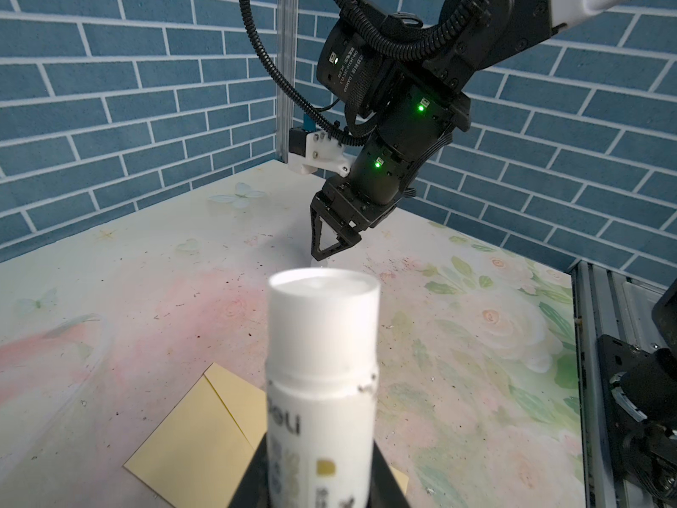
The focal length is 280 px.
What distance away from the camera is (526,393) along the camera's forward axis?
0.343 meters

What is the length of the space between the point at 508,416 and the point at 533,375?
79 millimetres

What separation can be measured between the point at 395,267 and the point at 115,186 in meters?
0.507

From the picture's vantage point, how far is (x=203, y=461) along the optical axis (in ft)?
0.753

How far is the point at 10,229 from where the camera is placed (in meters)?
0.377

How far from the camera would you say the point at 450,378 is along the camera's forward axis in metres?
0.340

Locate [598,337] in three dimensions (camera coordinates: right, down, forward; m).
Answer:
(0.370, 0.113, 0.432)

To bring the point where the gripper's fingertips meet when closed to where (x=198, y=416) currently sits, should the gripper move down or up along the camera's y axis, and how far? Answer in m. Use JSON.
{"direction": "down", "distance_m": 0.090}

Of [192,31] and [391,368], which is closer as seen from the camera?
[391,368]

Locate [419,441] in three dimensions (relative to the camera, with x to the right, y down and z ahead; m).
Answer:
(0.080, 0.175, 0.277)

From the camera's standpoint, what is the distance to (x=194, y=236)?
470mm

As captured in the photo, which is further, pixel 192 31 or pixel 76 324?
pixel 192 31

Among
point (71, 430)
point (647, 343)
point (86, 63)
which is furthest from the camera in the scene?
point (647, 343)

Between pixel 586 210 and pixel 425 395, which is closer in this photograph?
pixel 425 395

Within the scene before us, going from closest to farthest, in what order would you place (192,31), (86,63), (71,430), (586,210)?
(71,430), (86,63), (192,31), (586,210)

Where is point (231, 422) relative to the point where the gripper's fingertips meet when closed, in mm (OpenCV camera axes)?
(-96, 95, 168)

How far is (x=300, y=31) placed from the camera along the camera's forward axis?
2.229ft

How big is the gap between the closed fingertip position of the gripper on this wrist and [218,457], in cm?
20.7

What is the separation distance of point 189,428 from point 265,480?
24.1 cm

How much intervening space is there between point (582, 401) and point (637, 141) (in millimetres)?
388

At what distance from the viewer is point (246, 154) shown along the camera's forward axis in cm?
71.9

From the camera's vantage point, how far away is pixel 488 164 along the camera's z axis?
601 millimetres

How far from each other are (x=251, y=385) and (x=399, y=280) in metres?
0.274

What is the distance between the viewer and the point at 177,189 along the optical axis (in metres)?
0.584

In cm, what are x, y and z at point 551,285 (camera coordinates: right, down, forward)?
(36.4, 5.3, 52.1)

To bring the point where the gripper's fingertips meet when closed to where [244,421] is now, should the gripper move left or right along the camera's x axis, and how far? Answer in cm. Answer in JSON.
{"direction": "left", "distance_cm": 8.3}

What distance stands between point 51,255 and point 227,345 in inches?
12.43
